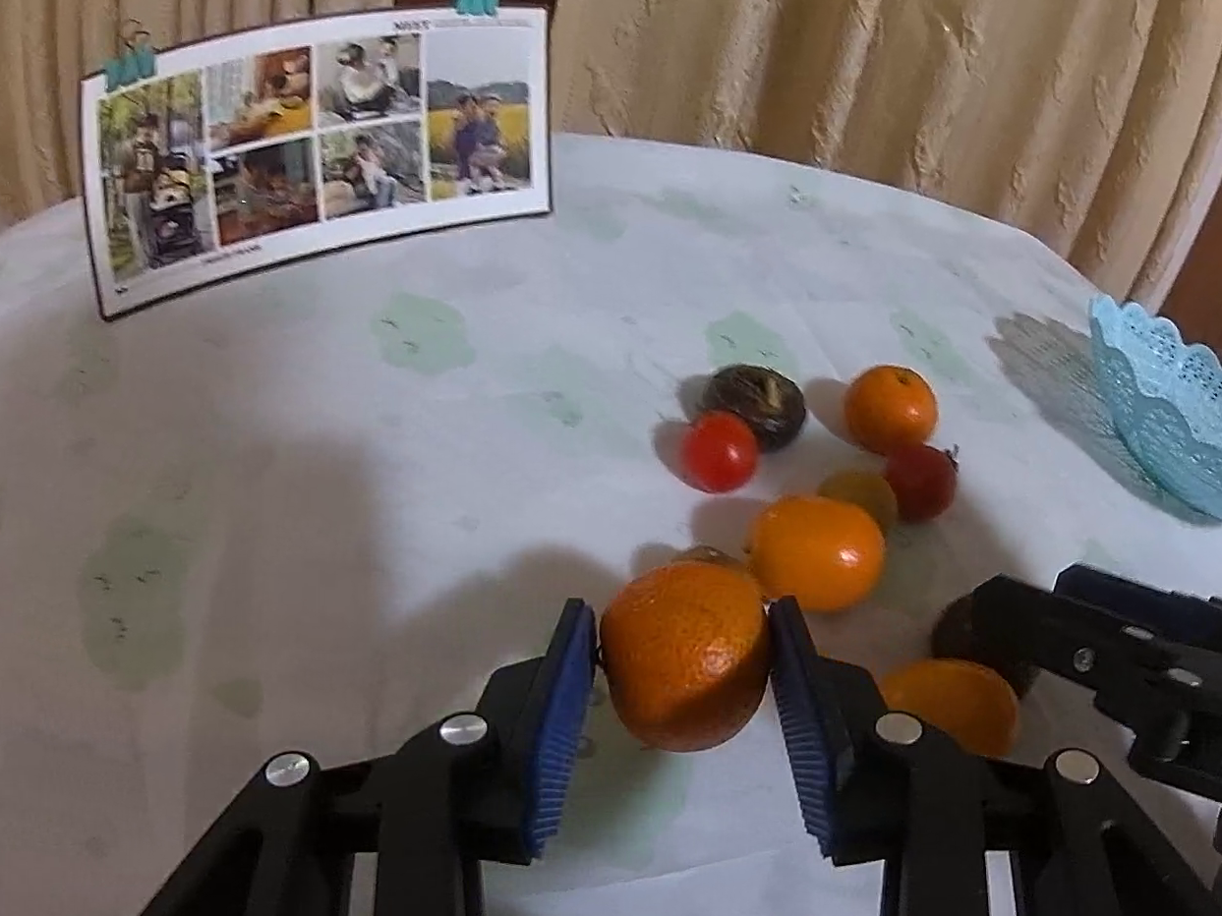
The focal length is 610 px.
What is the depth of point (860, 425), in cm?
24.1
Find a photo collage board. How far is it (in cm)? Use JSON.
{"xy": [307, 137], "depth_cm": 25.2}
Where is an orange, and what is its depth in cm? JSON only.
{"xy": [684, 638], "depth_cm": 10.5}
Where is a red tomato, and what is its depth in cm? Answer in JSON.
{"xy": [717, 447], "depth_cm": 20.3}
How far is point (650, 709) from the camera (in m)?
0.105
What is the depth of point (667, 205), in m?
0.408
